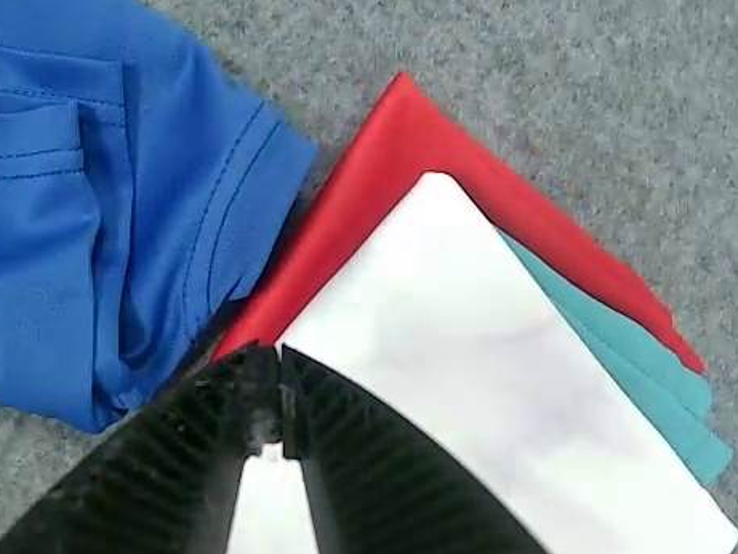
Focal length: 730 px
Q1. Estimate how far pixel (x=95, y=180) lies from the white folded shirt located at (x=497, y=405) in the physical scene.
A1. Approx. 14.3 cm.

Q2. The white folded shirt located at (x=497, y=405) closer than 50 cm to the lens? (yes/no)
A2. Yes.

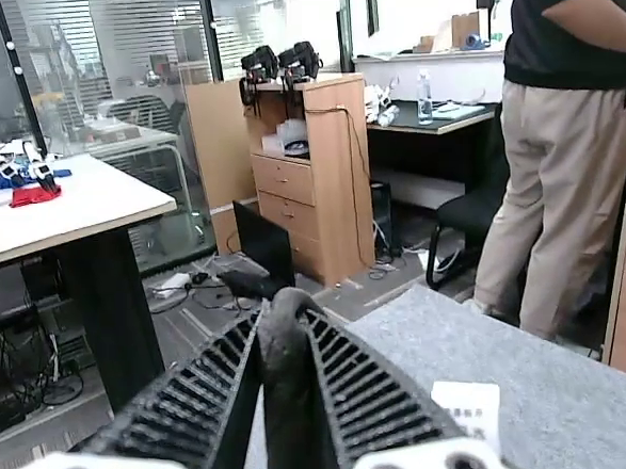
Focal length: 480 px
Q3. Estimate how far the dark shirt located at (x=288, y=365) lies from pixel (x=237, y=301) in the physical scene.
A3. Approx. 225.3 cm.

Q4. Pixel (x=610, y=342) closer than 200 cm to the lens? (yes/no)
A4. Yes.

